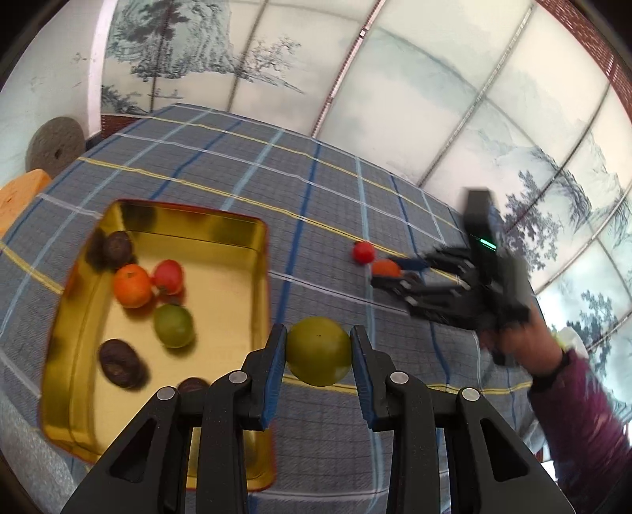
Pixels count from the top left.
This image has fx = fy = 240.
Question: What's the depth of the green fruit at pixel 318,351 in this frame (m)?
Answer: approx. 0.101 meters

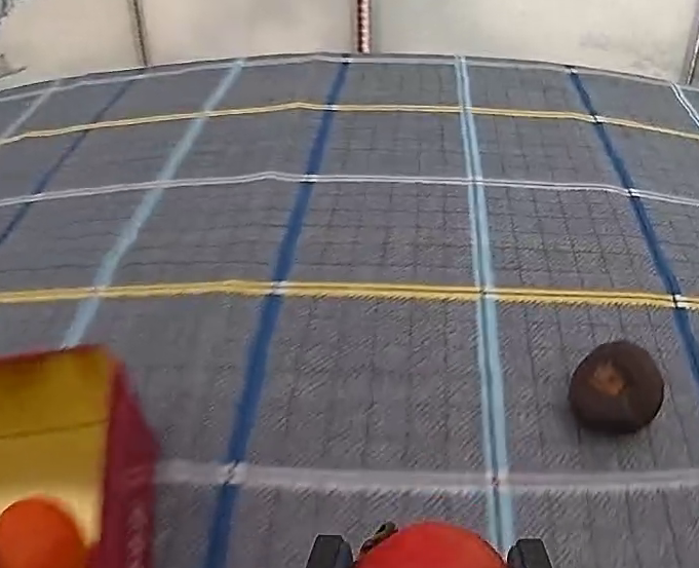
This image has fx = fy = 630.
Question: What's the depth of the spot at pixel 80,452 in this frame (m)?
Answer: approx. 0.248 meters

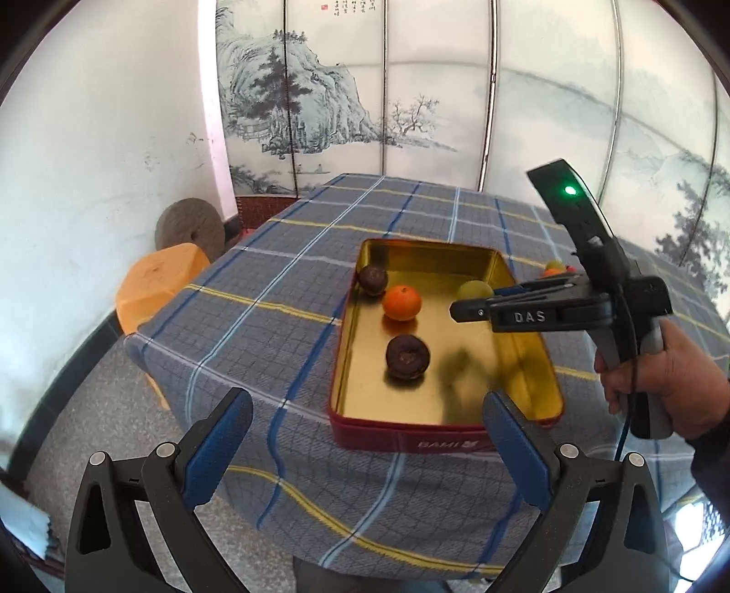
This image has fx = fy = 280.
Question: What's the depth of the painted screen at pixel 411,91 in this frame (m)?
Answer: approx. 0.886 meters

